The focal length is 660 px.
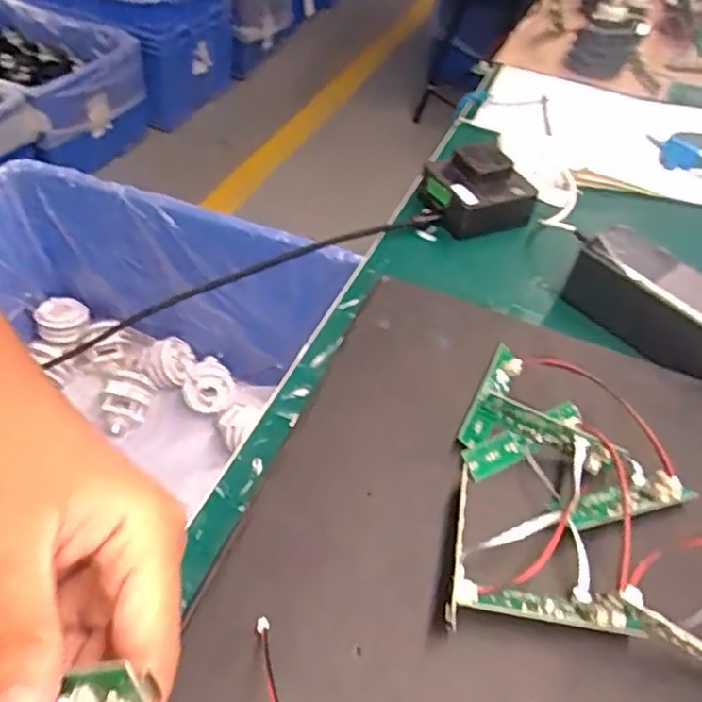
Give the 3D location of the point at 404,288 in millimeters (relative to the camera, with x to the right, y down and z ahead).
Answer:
(38, -44, 463)

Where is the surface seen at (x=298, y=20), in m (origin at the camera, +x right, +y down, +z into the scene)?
(-0.170, -1.073, 2.134)

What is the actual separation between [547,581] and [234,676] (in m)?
0.16

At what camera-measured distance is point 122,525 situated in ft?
0.65

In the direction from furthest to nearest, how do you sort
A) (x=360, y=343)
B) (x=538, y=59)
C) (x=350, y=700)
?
(x=538, y=59) > (x=360, y=343) > (x=350, y=700)

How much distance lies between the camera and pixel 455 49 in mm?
1813

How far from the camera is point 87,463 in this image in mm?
212

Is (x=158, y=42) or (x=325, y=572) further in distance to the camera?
(x=158, y=42)

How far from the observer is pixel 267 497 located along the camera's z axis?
13.42 inches

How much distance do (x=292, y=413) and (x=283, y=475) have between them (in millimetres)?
59

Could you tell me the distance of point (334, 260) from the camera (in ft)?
2.62

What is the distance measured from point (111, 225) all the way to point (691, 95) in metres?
0.71

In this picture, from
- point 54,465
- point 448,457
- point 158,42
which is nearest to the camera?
point 54,465

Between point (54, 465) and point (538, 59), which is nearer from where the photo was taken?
point (54, 465)

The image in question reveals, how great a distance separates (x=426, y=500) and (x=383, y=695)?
0.319 ft

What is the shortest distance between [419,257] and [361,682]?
12.73 inches

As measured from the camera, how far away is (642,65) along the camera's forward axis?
720 millimetres

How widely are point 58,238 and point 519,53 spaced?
648mm

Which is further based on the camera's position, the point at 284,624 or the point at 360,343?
the point at 360,343

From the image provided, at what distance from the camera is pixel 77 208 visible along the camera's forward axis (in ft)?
2.88

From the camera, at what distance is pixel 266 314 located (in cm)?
88.5

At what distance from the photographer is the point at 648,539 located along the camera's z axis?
321mm

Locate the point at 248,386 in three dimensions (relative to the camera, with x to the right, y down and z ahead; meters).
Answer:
(-0.154, 0.053, 0.988)
